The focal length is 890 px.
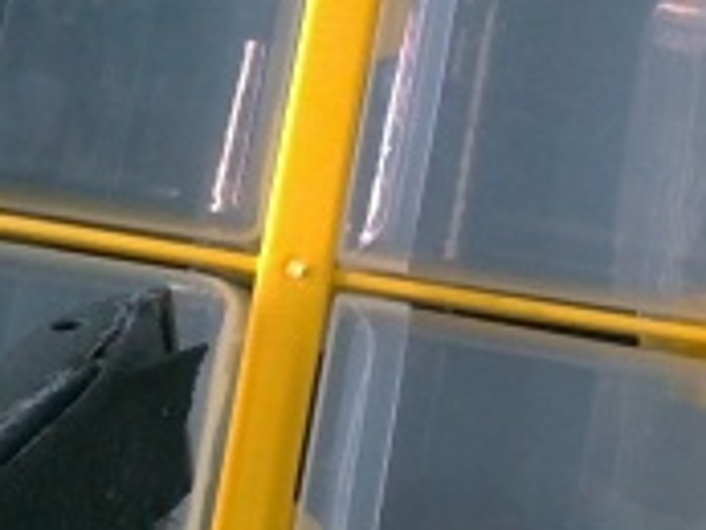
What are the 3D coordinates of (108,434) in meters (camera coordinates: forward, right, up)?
(0.085, -0.021, -0.015)

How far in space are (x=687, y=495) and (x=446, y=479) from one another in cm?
4.5

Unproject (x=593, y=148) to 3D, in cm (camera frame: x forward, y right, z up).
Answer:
(15.8, 4.4, 2.1)

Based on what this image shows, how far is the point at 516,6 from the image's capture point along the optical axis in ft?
0.52

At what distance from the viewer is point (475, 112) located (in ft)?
0.51

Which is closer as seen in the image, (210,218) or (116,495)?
(116,495)

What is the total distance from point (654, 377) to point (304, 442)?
0.06 meters

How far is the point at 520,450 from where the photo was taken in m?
0.15

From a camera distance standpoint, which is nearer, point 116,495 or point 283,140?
point 116,495

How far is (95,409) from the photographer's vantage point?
0.272 feet

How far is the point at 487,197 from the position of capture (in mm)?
156

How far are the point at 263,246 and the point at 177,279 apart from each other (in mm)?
15

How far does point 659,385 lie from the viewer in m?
0.15

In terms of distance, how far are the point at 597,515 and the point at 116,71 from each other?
11.5 cm

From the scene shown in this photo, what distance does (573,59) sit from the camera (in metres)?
0.16

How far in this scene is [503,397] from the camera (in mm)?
154

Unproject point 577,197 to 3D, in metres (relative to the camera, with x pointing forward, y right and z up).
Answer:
(0.157, 0.041, 0.012)

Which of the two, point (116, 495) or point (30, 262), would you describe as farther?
point (30, 262)

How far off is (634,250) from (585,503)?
0.05 metres

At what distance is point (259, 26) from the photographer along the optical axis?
0.16 meters

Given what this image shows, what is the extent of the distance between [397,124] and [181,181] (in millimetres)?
38
